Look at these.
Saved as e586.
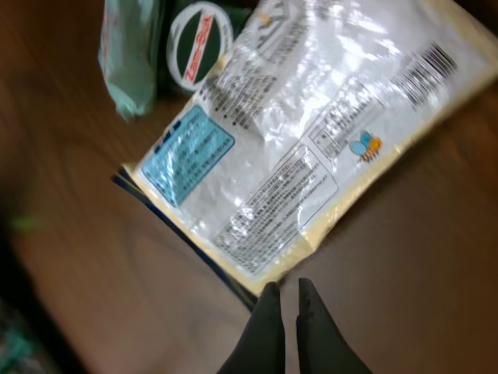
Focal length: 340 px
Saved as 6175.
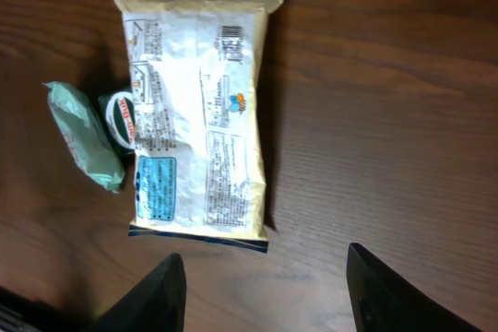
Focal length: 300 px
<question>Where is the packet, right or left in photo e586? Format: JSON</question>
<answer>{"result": "right"}</answer>
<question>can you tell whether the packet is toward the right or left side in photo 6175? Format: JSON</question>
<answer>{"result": "left"}</answer>
